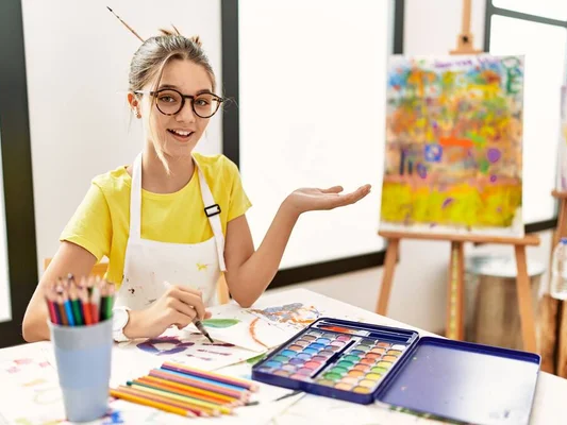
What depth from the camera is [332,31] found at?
2.62 m

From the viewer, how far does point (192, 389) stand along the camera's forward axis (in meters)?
0.88

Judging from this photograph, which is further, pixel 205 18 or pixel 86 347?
pixel 205 18

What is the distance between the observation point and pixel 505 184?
2187mm

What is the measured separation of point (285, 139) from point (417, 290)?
1258 mm

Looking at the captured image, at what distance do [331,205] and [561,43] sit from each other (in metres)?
3.49

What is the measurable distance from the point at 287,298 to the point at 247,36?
1.30 m

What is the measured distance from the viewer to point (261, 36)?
2342mm

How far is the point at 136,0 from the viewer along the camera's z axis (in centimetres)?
191

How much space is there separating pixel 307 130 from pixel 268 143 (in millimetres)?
245

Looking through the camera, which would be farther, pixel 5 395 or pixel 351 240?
pixel 351 240

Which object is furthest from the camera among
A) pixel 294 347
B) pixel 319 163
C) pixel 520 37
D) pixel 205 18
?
pixel 520 37

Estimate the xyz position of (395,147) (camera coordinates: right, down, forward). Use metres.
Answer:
(0.47, -0.27, 2.29)

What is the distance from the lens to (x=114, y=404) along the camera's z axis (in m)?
0.85

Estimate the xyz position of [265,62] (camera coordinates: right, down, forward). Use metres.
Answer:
(-0.08, -0.65, 2.38)

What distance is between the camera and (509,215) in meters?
2.18

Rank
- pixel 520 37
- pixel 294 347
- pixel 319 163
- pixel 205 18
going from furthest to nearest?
pixel 520 37 → pixel 319 163 → pixel 205 18 → pixel 294 347

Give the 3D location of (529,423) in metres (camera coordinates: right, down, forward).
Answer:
(0.37, 0.31, 0.82)

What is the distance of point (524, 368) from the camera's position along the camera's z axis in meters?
0.99

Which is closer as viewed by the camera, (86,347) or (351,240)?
(86,347)

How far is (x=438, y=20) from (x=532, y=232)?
5.61ft

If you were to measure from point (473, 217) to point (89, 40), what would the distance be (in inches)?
62.3

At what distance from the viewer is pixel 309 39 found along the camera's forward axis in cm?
252
